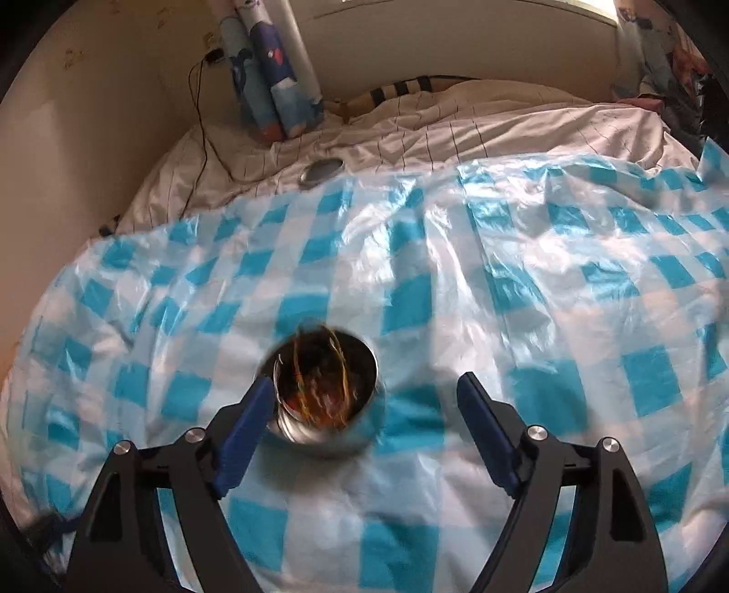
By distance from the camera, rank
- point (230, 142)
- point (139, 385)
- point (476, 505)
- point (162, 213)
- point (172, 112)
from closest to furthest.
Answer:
point (476, 505) < point (139, 385) < point (162, 213) < point (230, 142) < point (172, 112)

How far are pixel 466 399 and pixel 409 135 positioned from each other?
1.933 ft

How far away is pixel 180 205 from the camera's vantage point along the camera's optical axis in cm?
54.6

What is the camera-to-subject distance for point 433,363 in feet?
0.676

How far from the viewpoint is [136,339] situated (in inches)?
11.72

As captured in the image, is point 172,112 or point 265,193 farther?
point 172,112

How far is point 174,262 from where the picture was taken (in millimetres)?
441

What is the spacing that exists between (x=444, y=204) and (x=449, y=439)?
280mm

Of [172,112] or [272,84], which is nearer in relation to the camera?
[272,84]

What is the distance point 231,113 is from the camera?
656mm

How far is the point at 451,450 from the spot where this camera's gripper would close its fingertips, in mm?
93

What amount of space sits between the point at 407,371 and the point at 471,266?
0.396ft

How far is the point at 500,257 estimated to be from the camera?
25.4cm

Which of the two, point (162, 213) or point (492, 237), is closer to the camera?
point (492, 237)

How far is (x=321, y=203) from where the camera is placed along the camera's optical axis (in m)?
0.435

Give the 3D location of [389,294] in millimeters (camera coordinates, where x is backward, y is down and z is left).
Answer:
(-282, -11, -24)

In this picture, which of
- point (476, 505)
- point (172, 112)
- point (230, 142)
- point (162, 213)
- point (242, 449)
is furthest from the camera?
point (172, 112)

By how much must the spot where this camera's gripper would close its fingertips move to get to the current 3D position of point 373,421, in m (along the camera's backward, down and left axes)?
(-0.059, 0.046, -0.004)

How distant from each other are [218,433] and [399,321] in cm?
19.9

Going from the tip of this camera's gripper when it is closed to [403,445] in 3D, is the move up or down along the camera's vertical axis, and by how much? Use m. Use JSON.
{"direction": "down", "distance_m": 0.067}

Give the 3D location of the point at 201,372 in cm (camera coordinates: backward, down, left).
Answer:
(-25.5, 7.1, 17.5)

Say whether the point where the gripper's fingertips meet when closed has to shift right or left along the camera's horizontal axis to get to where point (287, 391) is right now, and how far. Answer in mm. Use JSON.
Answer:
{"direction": "left", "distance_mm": 63}

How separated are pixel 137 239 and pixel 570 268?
0.662 m

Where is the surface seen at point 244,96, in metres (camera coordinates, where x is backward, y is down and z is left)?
(-0.552, -0.568, 0.331)

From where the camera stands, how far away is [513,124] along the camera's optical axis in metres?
0.420

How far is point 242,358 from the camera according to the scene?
0.870 ft

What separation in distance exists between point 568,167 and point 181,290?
24.67 inches
